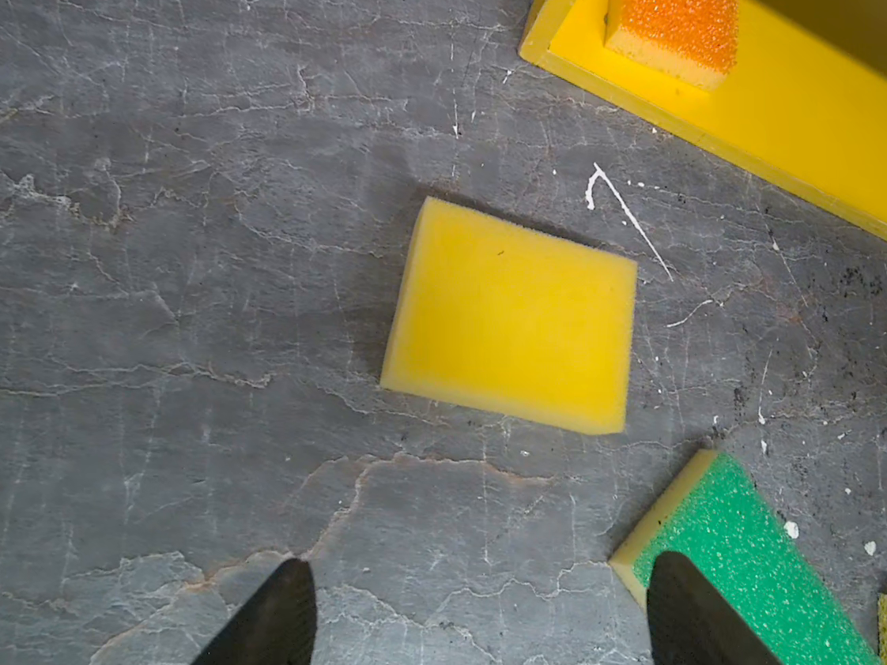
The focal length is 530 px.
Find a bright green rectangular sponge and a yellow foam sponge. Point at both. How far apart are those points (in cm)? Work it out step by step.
Bright green rectangular sponge: pixel (709, 517), depth ≈ 22.6 cm
Yellow foam sponge: pixel (514, 309), depth ≈ 21.3 cm
Gap across the image ≈ 11.9 cm
Depth gap = 22.6 - 21.3 = 1.3 cm
Straight-line distance = √(gap across the image² + depth gap²) = √(11.9² + 1.3²) = 12.0 cm
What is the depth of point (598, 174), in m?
0.279
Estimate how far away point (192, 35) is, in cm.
23.1
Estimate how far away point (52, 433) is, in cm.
18.2
